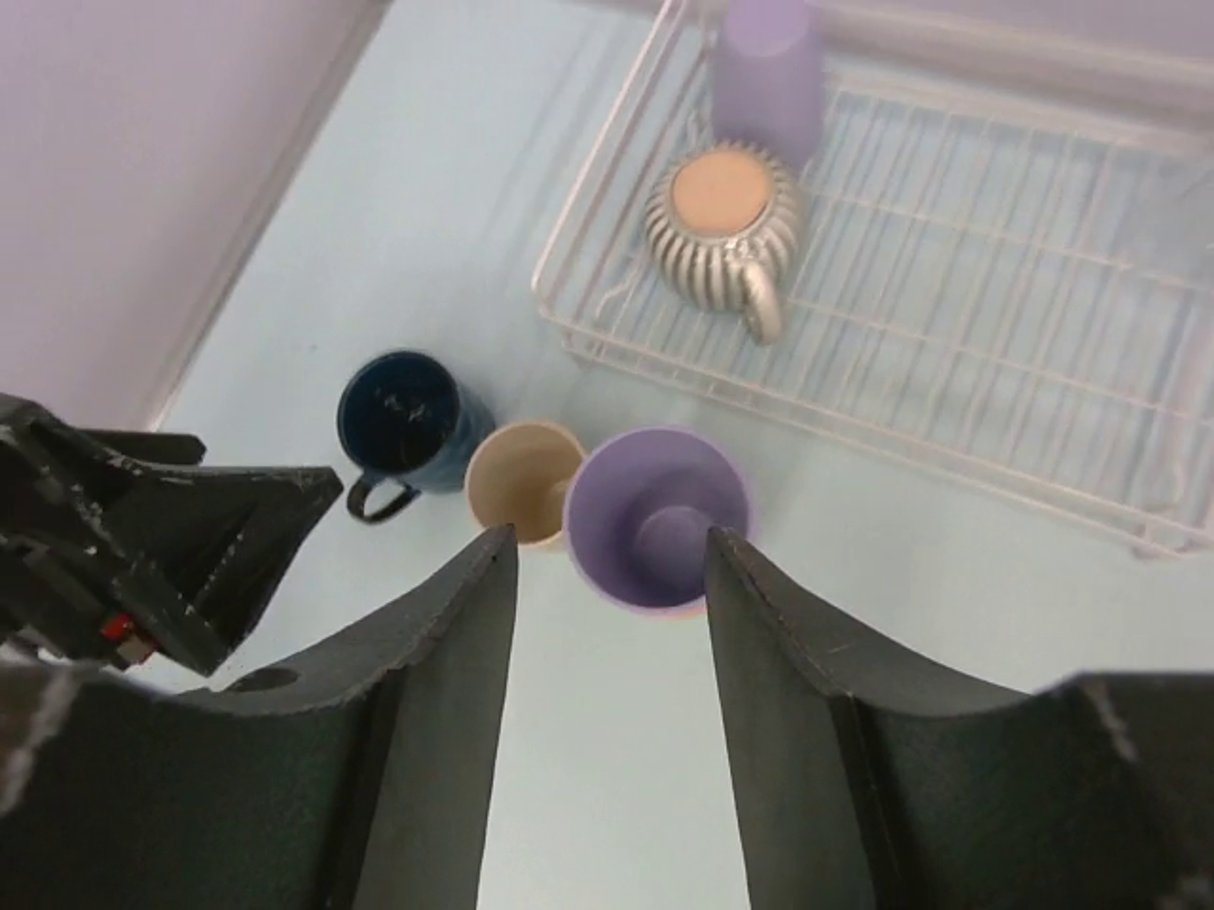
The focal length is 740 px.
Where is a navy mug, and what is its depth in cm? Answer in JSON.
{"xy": [410, 425], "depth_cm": 56.5}
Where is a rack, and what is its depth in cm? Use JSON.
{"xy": [1000, 330], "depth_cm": 50.1}
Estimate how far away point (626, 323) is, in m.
0.559
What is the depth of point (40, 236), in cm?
56.0
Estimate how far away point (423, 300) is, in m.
0.602
